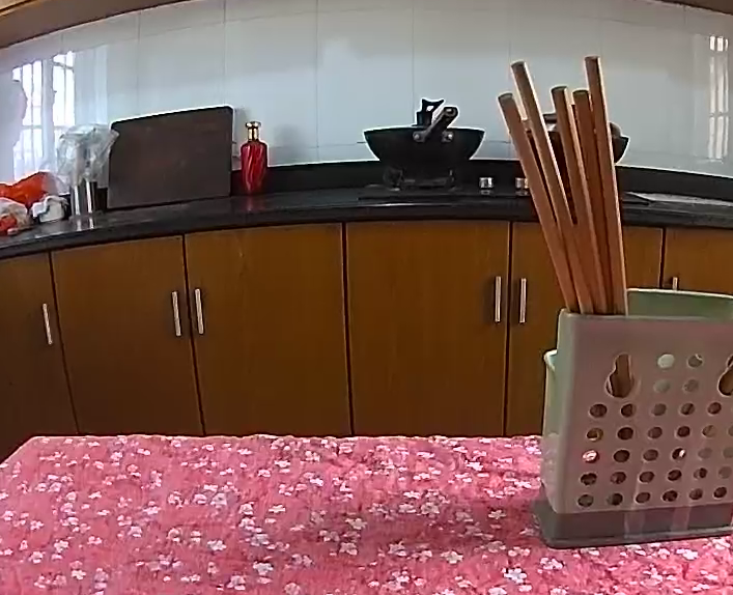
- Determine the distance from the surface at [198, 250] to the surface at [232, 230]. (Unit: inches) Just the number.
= 3.7
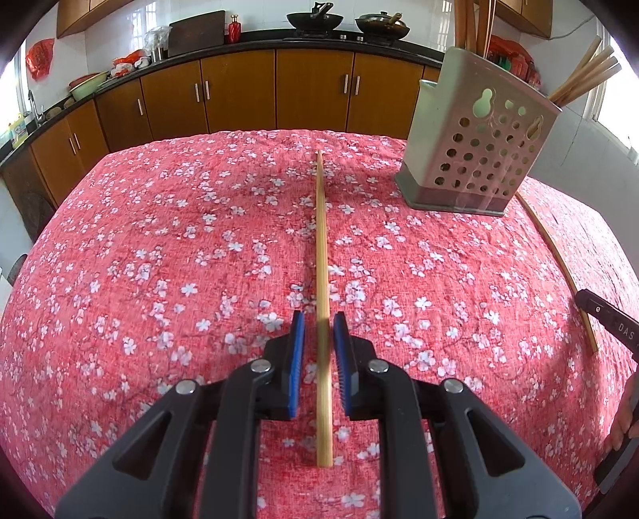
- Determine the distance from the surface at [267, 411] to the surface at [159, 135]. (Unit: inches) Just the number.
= 61.6
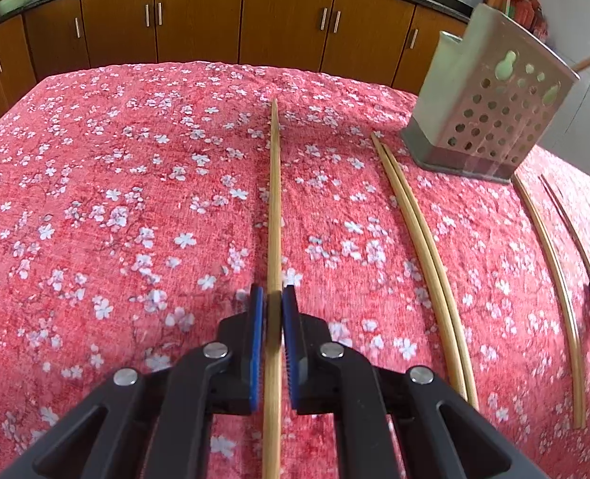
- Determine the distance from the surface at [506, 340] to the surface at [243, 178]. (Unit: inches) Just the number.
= 7.7
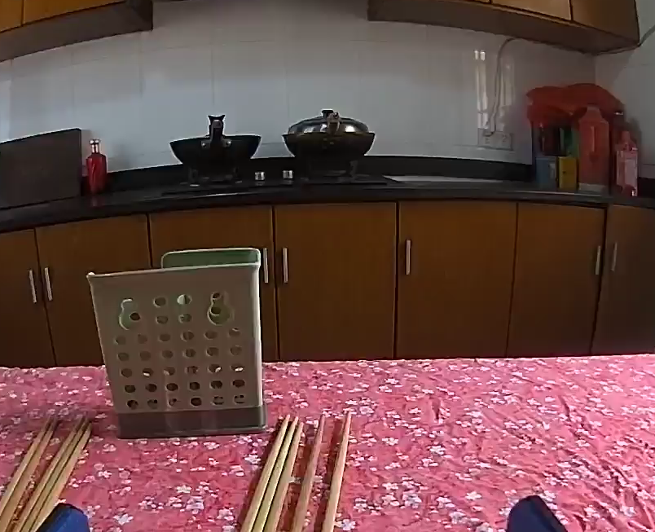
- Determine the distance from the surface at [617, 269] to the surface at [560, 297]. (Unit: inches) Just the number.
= 10.8
